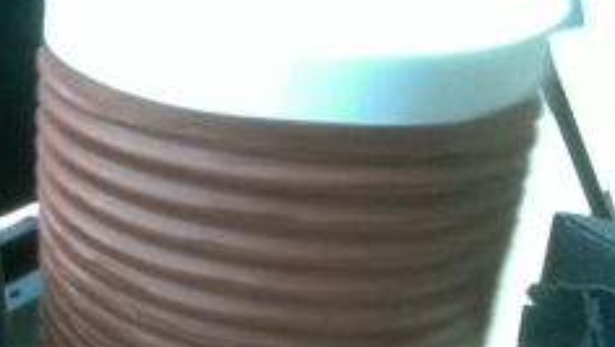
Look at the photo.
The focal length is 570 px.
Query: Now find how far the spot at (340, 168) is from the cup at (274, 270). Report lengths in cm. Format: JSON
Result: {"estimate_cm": 1.1}
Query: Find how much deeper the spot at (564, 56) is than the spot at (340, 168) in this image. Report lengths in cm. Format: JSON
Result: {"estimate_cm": 16.4}
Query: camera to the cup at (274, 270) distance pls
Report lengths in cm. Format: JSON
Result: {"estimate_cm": 5.5}
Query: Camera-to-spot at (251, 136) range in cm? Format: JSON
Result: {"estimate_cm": 5.3}
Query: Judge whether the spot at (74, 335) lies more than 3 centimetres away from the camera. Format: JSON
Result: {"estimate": true}
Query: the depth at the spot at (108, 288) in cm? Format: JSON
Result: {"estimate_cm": 5.7}
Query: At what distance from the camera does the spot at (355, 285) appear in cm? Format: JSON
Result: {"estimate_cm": 5.7}
